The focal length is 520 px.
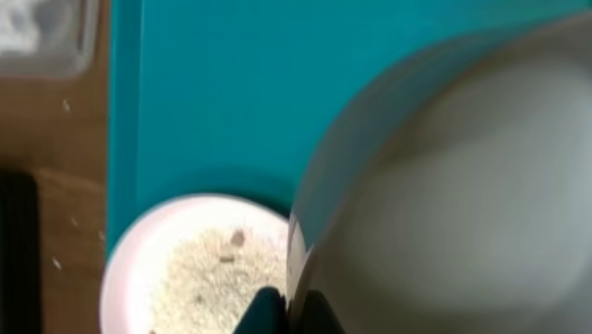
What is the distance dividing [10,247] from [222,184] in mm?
167

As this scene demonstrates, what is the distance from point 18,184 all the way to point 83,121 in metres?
0.069

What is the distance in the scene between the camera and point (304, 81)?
0.314 m

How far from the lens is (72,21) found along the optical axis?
0.354 m

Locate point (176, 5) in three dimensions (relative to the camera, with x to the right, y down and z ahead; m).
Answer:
(-0.079, -0.107, 0.333)

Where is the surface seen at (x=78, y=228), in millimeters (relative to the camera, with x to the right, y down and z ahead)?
(-163, 46, 387)

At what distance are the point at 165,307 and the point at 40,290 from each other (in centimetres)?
11.9

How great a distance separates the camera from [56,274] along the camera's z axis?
0.399m

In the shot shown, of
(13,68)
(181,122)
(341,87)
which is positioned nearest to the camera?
(341,87)

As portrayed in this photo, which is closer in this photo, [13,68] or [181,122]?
[181,122]

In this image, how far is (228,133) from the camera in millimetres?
335

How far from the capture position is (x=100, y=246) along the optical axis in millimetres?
382

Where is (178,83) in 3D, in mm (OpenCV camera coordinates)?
(-79, -57, 340)

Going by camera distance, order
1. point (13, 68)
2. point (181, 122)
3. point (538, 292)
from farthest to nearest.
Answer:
1. point (13, 68)
2. point (181, 122)
3. point (538, 292)

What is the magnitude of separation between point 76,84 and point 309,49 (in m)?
0.179

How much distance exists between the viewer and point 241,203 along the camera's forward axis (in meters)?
0.322

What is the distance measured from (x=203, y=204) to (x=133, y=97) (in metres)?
0.091

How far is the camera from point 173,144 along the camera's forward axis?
1.143 ft

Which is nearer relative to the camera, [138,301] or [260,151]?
[260,151]

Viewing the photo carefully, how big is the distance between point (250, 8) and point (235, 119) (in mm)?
71

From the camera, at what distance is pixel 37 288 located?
1.317 feet

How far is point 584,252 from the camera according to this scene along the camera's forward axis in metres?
0.159

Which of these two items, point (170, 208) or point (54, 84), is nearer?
point (170, 208)
